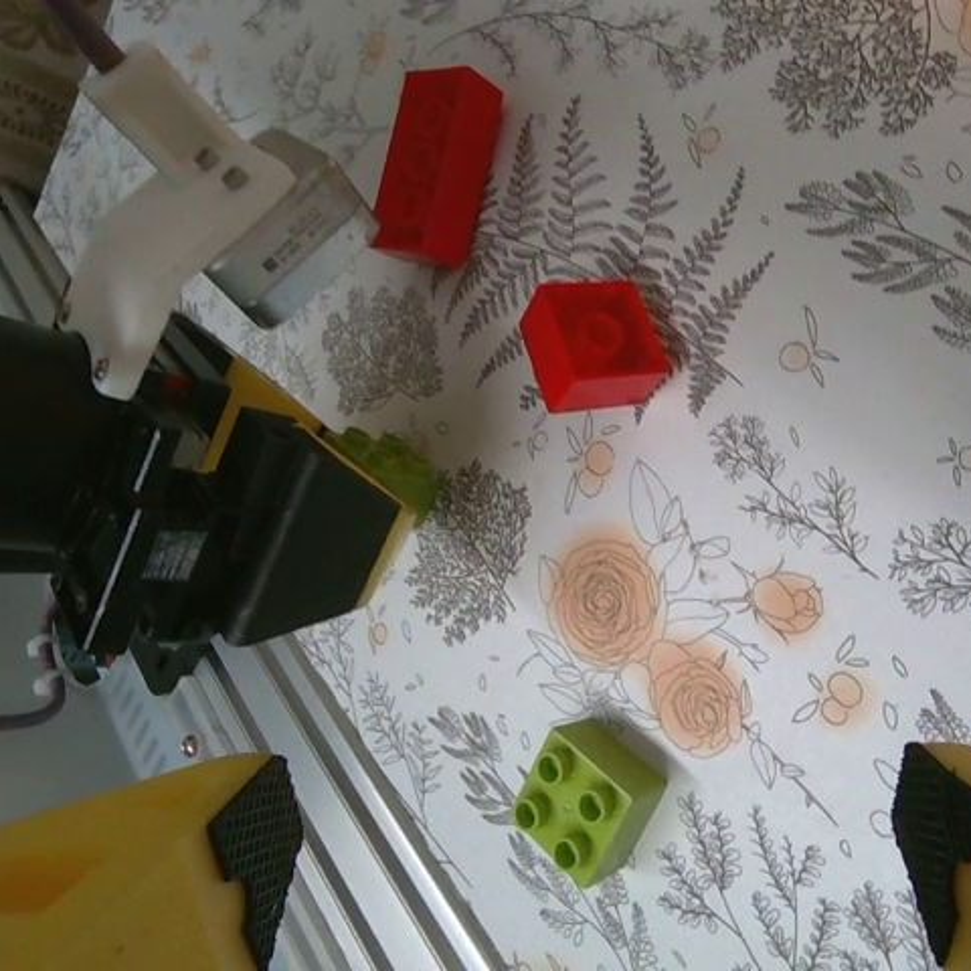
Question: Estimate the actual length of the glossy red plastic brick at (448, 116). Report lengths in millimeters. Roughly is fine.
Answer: approx. 66mm

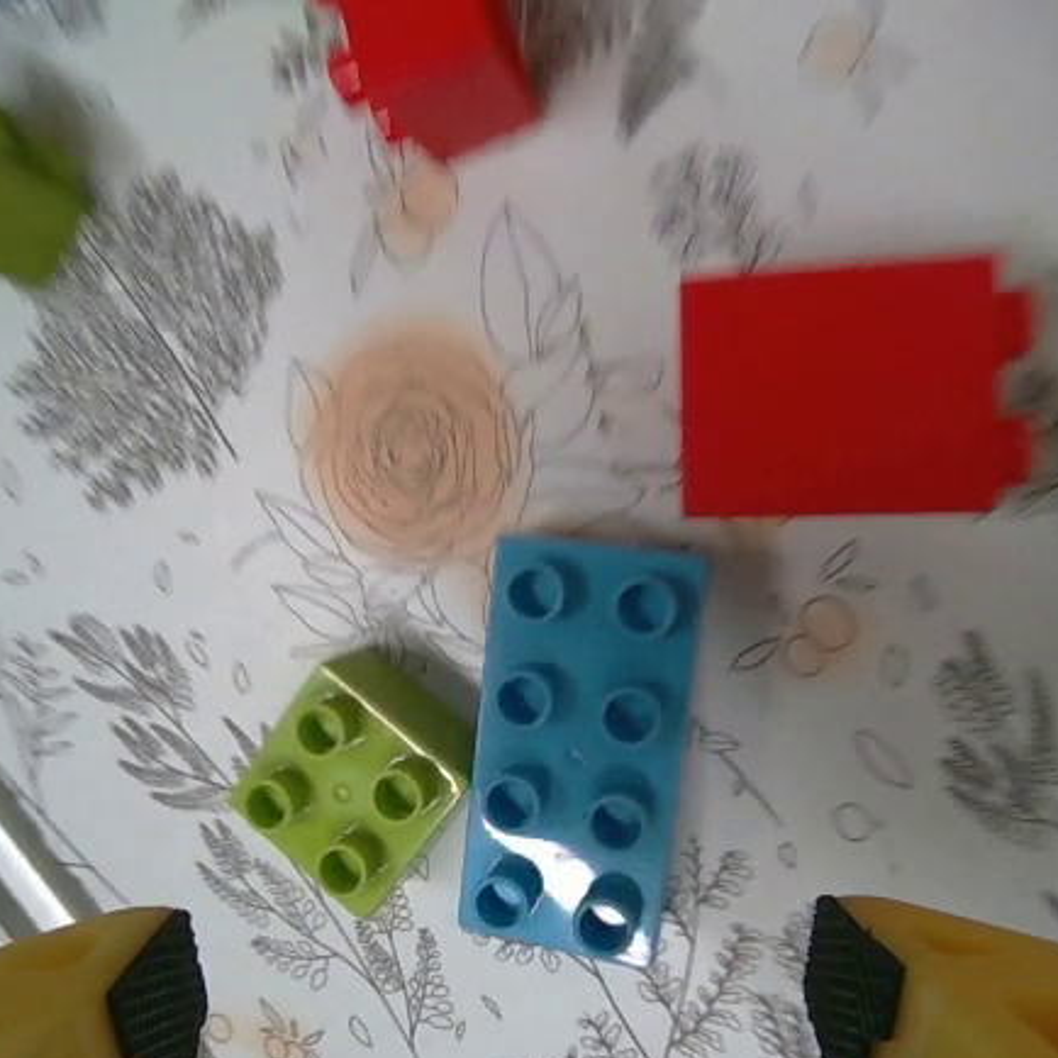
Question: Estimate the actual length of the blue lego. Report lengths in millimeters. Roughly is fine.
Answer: approx. 62mm

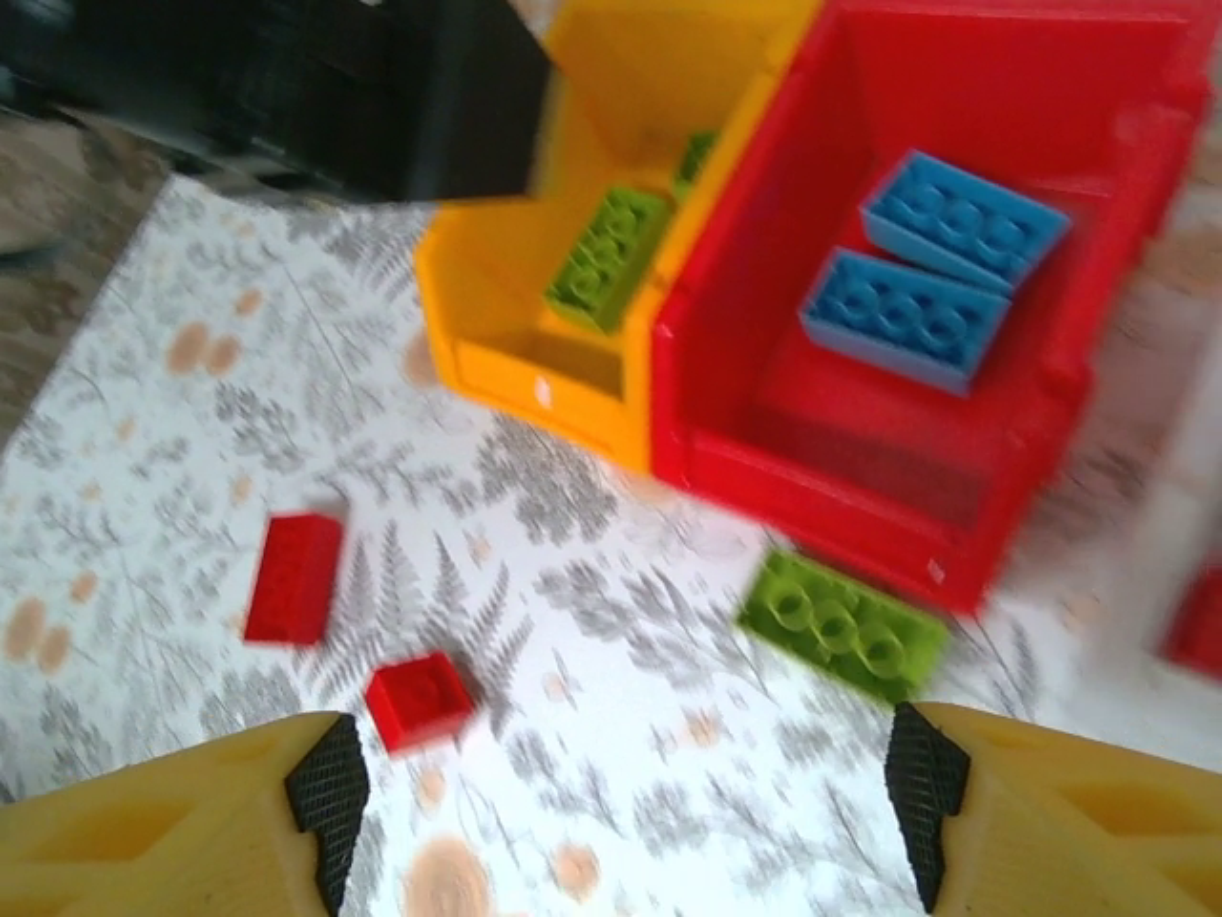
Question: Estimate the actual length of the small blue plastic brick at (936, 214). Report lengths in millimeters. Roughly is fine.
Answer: approx. 65mm

